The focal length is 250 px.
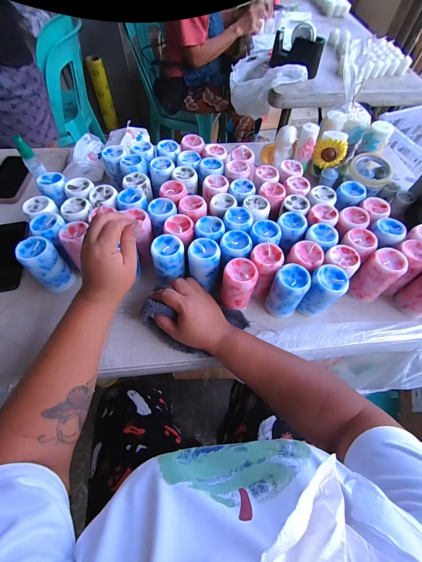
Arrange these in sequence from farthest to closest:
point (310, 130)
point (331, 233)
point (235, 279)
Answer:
1. point (310, 130)
2. point (331, 233)
3. point (235, 279)

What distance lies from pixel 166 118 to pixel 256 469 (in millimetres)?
1599

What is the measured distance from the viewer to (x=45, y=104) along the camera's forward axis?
2.856 feet

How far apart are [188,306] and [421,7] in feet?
8.77

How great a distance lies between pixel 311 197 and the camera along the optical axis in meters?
0.47

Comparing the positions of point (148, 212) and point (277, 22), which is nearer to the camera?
point (148, 212)

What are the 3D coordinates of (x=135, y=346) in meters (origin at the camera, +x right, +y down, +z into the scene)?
(-0.120, 0.104, 0.399)

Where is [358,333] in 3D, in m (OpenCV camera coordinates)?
(0.247, 0.088, 0.420)

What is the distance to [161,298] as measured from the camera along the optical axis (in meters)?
0.38

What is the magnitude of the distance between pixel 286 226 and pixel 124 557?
0.42m

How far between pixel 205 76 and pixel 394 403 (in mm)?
1484

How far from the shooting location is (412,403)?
0.60 metres

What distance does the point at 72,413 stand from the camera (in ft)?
0.95

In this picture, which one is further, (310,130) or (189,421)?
(189,421)

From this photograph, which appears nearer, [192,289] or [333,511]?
[333,511]

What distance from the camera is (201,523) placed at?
7.48 inches

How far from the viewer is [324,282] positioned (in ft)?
1.19

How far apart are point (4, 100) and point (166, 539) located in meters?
1.10

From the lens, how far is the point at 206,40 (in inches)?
42.22

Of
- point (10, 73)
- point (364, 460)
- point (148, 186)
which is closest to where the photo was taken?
point (364, 460)

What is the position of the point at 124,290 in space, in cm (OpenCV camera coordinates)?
(-11.4, 1.2, 33.3)

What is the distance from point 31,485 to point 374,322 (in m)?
0.49

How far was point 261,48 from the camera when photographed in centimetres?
105.3
